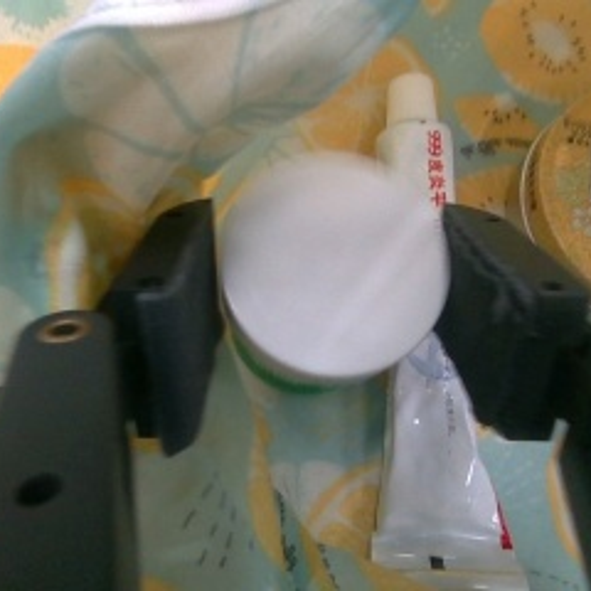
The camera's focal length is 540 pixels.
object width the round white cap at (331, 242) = 3.5 centimeters
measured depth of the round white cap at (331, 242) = 8.1 centimeters
